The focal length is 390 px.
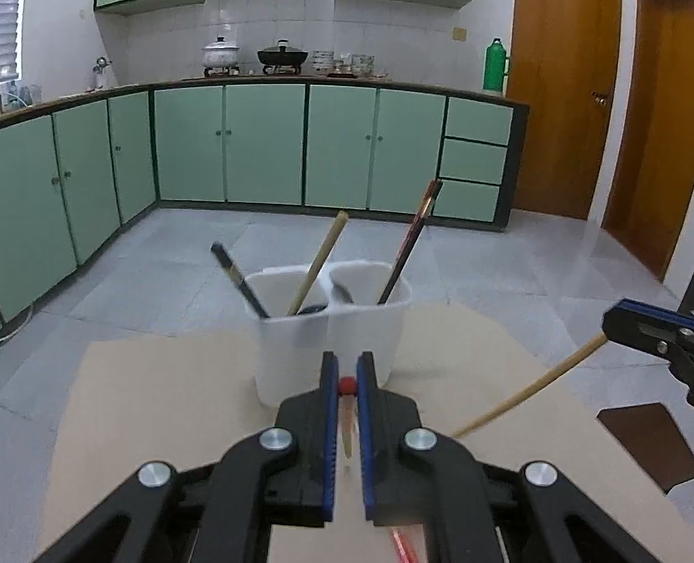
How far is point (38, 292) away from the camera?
3.897 feet

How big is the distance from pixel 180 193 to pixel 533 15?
259.0cm

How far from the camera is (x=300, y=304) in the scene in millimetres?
310

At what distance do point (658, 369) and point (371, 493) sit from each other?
165.3cm

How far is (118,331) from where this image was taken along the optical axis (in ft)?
3.872

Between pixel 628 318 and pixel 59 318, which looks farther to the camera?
pixel 59 318

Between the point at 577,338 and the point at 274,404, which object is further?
the point at 577,338

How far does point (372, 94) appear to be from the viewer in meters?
1.826

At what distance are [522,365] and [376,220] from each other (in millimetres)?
1806

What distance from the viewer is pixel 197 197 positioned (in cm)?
218.8

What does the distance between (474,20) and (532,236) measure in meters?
1.453

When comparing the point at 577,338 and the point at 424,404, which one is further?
the point at 577,338

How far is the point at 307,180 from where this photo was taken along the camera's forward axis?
82.49 inches

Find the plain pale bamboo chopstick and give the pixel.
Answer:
(527,394)

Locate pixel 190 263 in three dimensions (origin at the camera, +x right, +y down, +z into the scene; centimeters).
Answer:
(-69.3, -7.9, 163.0)

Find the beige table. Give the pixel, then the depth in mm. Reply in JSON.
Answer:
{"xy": [167, 387], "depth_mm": 371}

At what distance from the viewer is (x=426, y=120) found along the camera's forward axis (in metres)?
1.875

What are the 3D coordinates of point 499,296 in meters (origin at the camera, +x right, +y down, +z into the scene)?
(0.641, 0.067, 1.558)

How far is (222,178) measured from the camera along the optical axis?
211.7 cm
